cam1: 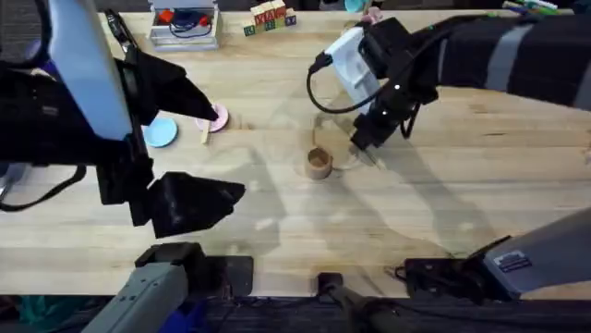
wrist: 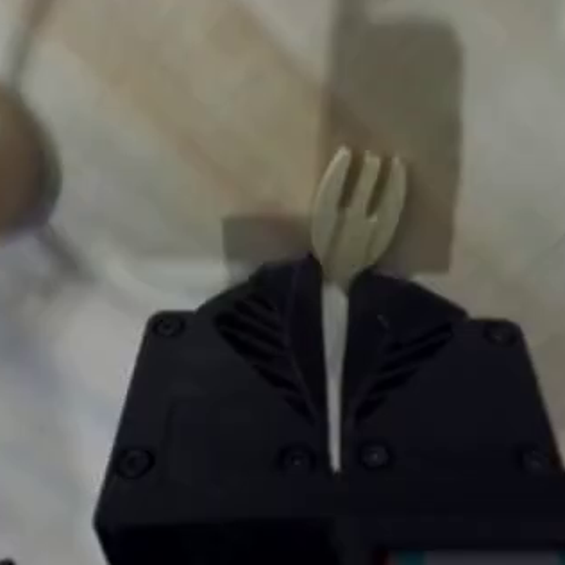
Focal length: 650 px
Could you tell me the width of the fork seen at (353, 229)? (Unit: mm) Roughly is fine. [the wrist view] 26
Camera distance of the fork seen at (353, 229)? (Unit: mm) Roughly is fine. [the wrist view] 203
